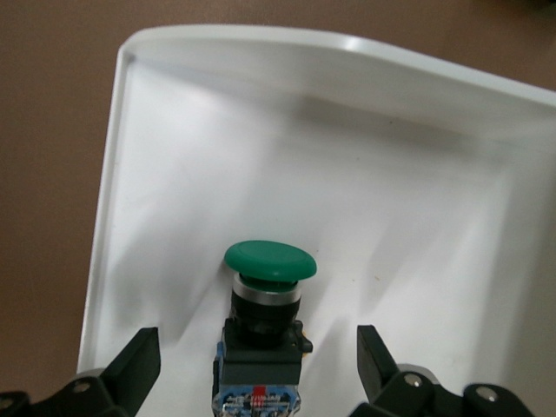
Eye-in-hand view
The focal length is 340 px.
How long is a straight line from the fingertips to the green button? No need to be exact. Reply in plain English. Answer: 0.05 metres.
